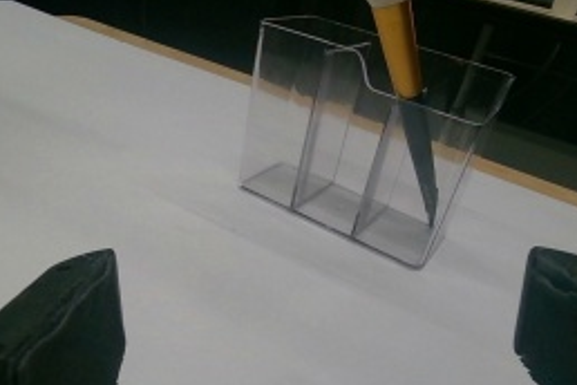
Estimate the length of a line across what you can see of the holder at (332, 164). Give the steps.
Real span ≈ 12.3 cm
Edges: (255, 78), (463, 172)
Span in pixels = √((463 − 255)² + (172 − 78)²) = 228 px
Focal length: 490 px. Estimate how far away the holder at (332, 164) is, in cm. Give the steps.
Depth = focal length × real span / span in pixels = 490 × 12.3 / 228 = 26.4 cm
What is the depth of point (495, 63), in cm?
156.2
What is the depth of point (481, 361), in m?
0.221
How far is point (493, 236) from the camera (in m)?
0.326
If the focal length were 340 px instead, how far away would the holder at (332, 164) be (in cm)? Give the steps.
Depth = focal length × real span / span in pixels = 340 × 12.3 / 228 = 18.3 cm
